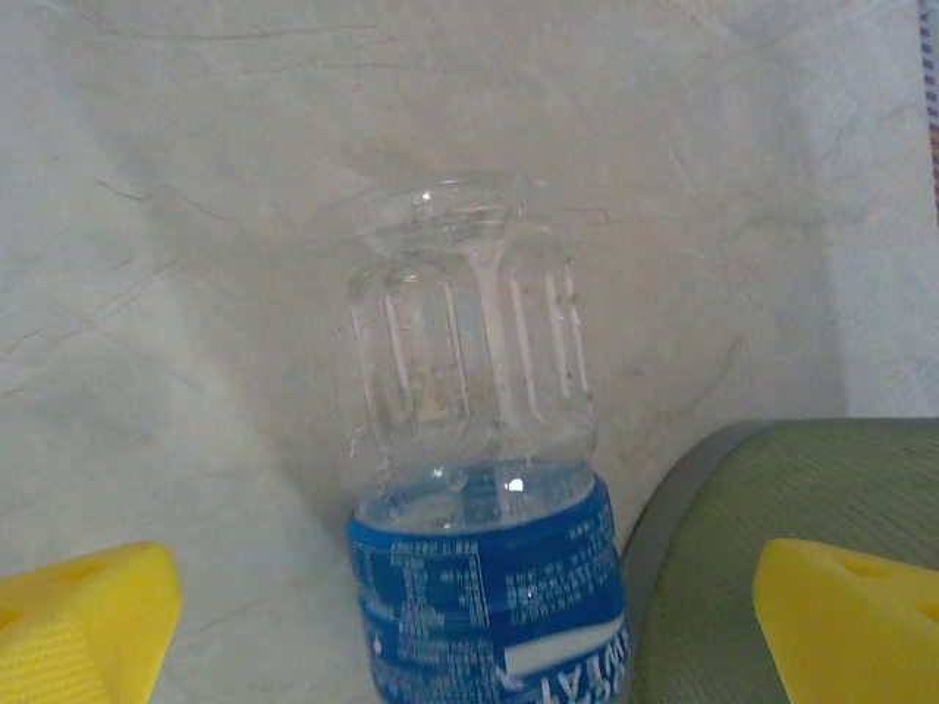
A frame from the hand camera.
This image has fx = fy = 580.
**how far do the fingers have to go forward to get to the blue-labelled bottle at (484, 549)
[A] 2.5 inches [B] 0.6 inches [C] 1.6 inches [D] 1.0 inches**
[B] 0.6 inches

